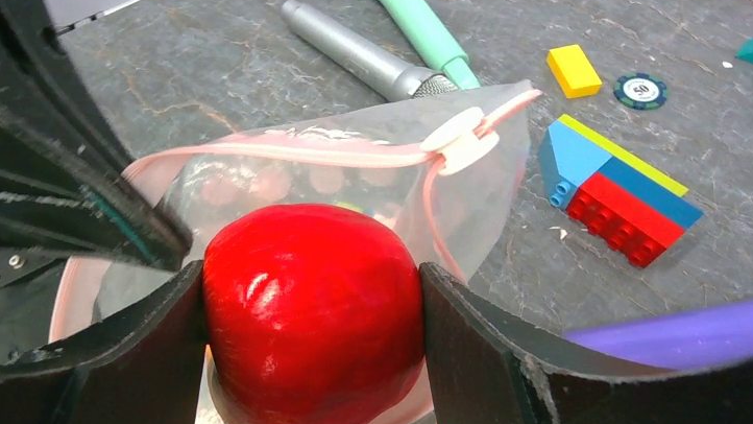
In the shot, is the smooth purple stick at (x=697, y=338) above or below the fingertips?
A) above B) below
B
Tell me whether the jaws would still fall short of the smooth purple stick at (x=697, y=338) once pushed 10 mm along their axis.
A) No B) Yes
B
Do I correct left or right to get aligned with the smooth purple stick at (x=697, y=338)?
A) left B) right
B
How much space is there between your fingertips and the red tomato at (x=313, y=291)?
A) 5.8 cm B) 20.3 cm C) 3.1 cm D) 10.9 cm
C
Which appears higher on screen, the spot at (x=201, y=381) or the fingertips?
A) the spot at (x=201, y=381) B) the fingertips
B
